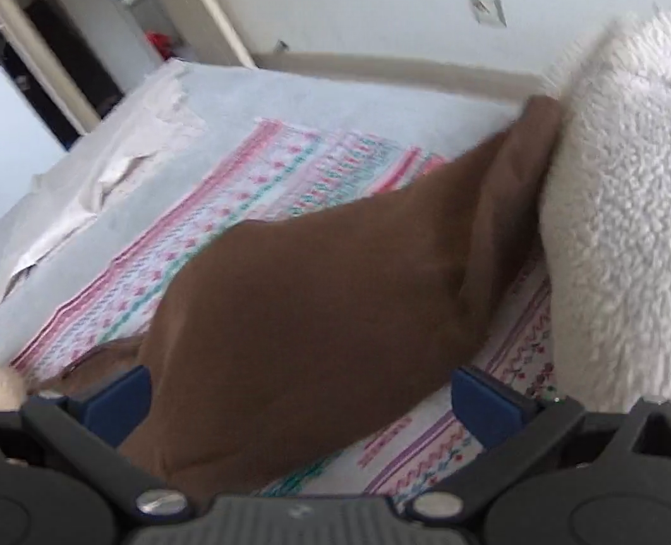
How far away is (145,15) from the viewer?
3488 mm

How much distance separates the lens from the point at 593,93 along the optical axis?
0.20 meters

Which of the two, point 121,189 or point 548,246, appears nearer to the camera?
point 548,246

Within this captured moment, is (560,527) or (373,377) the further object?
(373,377)

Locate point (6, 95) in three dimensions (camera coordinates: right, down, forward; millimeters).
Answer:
(-1451, -789, 1610)

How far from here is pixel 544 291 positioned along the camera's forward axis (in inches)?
10.94

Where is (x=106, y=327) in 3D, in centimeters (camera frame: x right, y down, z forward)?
(-26.5, 6.5, 50.0)

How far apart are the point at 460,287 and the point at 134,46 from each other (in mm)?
3897

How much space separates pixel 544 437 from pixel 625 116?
0.16 m

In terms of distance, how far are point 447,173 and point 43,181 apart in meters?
1.25

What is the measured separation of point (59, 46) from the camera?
9.466 feet

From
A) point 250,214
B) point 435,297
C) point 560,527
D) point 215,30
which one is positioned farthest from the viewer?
point 215,30

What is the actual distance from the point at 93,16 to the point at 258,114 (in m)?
3.40

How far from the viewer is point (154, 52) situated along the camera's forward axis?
3408 mm

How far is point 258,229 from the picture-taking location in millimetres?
370

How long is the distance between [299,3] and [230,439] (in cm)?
167.2

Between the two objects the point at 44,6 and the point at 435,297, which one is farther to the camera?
the point at 44,6

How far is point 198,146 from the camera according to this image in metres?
0.74

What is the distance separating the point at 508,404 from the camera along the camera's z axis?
10.1 cm

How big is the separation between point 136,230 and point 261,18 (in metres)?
1.52

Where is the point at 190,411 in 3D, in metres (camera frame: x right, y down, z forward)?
(-0.099, 0.097, 0.304)

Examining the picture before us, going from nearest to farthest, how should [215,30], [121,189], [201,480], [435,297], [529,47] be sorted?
[201,480] → [435,297] → [121,189] → [529,47] → [215,30]

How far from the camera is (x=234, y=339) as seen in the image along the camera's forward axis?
0.32 m
